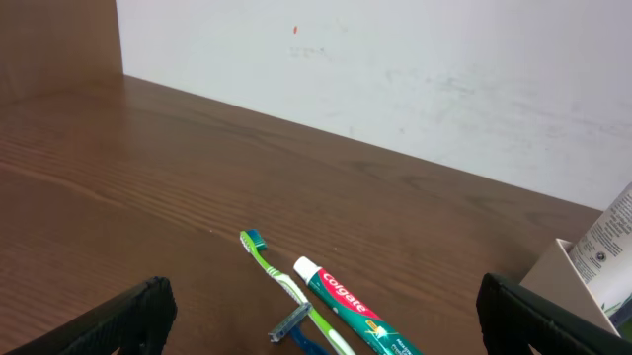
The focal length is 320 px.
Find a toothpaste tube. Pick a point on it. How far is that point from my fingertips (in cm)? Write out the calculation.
Where the fingertips would meet: at (315, 291), depth ≈ 9.5 cm
Toothpaste tube: at (382, 335), depth ≈ 26.0 cm
Forward = object depth - fingertip depth = 26.0 - 9.5 = 16.5 cm
Right of the fingertips ≈ 5.3 cm
Down from the fingertips ≈ 9.5 cm
Total distance = √(forward² + right² + down²) = √(16.5² + 5.3² + 9.5²) = 19.8 cm
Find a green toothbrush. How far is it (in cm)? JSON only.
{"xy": [253, 242], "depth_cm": 32.7}
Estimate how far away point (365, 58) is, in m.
0.551
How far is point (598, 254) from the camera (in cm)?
25.1
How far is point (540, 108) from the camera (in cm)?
52.6
